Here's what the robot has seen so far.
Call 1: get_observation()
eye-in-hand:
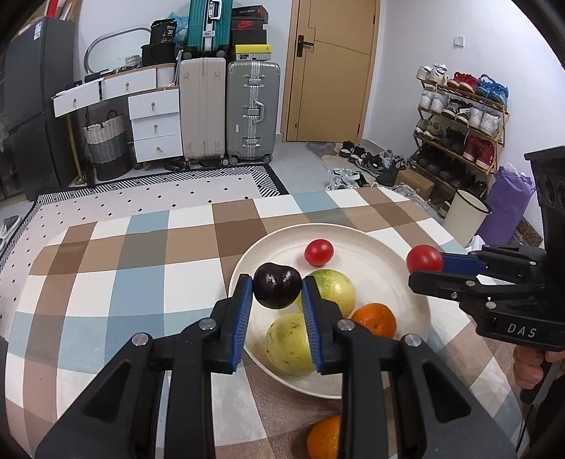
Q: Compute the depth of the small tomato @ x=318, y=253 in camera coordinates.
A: From where the picture was taken, the small tomato @ x=318, y=253 is about 23.1 cm away.
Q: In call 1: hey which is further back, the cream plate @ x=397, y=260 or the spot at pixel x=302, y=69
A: Between the cream plate @ x=397, y=260 and the spot at pixel x=302, y=69, the more distant from the lens is the spot at pixel x=302, y=69.
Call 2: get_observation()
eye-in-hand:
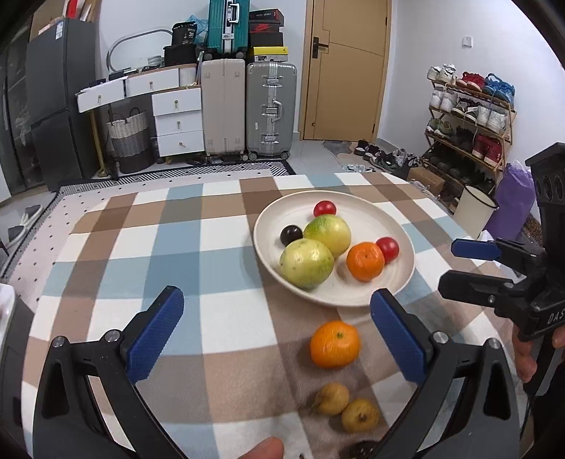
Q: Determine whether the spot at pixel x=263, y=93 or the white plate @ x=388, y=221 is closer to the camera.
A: Comparing how far the spot at pixel x=263, y=93 and the white plate @ x=388, y=221 are from the camera, the nearer is the white plate @ x=388, y=221.
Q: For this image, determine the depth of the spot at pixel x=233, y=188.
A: The spot at pixel x=233, y=188 sits 37.6 cm from the camera.
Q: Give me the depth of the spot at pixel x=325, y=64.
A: From the lens, the spot at pixel x=325, y=64 is about 164.6 cm away.
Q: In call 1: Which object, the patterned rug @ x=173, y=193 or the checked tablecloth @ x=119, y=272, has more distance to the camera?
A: Comparing the checked tablecloth @ x=119, y=272 and the patterned rug @ x=173, y=193, the more distant object is the patterned rug.
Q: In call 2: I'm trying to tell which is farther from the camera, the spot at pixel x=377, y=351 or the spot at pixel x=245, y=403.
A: Of the spot at pixel x=377, y=351 and the spot at pixel x=245, y=403, the one sitting further away is the spot at pixel x=377, y=351.
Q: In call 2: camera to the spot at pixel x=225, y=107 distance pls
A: Along the camera's viewing axis, the spot at pixel x=225, y=107 is 131.7 cm out.
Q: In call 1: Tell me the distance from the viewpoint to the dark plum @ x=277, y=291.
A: Along the camera's viewing axis, the dark plum @ x=277, y=291 is 11.4 cm out.
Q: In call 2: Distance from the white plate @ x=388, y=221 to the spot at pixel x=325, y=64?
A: Measured in 3D, the distance from the spot at pixel x=325, y=64 to the white plate @ x=388, y=221 is 205.1 cm.
